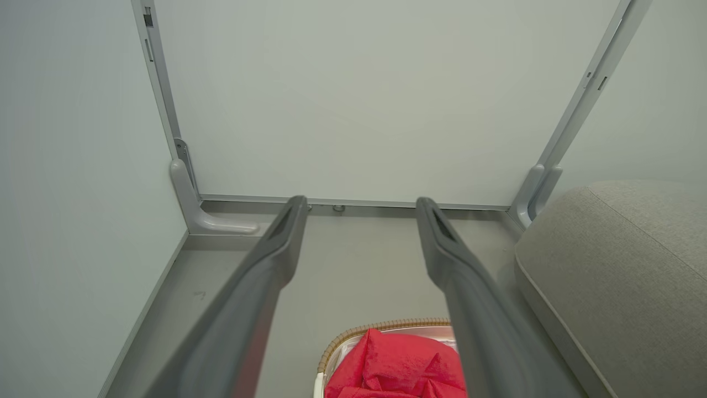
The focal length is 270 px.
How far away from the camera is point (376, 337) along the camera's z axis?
380 millimetres

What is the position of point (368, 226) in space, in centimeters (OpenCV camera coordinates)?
(4.4, 11.4, 81.7)

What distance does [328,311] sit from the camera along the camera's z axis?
57.7cm

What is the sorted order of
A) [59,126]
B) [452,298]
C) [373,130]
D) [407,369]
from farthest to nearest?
[373,130] > [407,369] > [59,126] > [452,298]

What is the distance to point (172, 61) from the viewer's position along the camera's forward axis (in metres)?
0.523

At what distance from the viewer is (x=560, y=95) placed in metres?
0.661

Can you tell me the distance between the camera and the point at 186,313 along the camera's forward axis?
53.3cm

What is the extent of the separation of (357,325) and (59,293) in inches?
18.45

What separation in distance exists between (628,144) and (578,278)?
601mm

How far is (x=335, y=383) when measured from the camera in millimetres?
355

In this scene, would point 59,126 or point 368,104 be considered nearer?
point 59,126

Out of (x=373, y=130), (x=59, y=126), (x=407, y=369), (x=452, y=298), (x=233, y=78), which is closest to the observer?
(x=452, y=298)

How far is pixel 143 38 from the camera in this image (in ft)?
1.316

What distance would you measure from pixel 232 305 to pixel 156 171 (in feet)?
1.703

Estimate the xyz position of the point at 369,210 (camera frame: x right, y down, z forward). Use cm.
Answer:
(5.1, 7.1, 88.2)

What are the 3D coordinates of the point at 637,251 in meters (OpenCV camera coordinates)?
(0.437, 0.096, 0.392)

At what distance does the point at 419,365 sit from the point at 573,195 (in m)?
0.443

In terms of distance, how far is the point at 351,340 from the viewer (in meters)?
0.392

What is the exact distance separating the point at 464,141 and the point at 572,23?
33.8 cm

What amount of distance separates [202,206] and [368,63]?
60.9 centimetres

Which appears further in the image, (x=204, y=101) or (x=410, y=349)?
(x=204, y=101)

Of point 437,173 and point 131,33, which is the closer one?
point 131,33

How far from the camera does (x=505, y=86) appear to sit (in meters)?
0.632
